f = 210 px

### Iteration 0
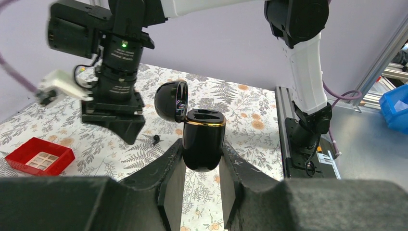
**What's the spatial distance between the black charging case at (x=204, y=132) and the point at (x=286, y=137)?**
54.2 cm.

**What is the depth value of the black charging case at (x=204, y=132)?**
10.2 cm.

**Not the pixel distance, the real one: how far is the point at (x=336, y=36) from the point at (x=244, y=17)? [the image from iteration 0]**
31.3 cm.

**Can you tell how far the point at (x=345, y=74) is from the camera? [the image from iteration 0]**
75.0 cm.


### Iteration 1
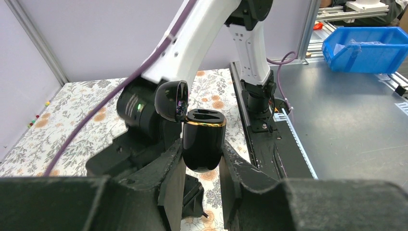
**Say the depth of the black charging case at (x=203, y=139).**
10.2 cm.


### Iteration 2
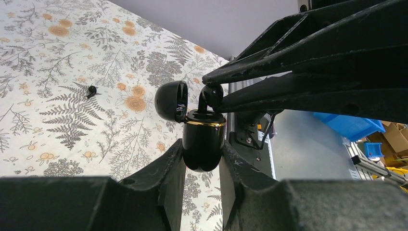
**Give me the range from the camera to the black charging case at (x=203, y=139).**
10.2 cm.

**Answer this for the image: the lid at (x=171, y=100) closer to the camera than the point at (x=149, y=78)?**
Yep.

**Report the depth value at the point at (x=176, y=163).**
9.7 cm.

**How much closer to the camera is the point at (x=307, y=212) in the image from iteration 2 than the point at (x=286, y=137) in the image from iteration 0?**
55.8 cm.

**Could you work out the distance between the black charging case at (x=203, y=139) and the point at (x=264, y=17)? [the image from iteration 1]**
31.8 cm.

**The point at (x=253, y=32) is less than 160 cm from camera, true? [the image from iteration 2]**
Yep.

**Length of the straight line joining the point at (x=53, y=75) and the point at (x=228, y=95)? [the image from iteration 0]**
53.0 cm.

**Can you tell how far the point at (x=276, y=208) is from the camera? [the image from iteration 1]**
4.1 cm.

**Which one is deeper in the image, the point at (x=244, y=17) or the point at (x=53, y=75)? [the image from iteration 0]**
The point at (x=244, y=17).

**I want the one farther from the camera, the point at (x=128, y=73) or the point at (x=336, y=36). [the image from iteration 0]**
The point at (x=336, y=36).

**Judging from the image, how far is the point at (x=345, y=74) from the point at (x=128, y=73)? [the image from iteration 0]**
77.2 cm.

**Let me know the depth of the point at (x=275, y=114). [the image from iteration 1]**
63.9 cm.

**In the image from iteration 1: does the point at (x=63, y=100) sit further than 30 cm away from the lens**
Yep.

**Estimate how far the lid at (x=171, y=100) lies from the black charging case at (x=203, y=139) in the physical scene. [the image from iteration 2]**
2.9 cm.

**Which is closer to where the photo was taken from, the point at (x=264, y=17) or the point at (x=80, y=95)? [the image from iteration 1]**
The point at (x=264, y=17).

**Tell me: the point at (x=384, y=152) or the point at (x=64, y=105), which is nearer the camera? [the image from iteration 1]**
The point at (x=384, y=152).

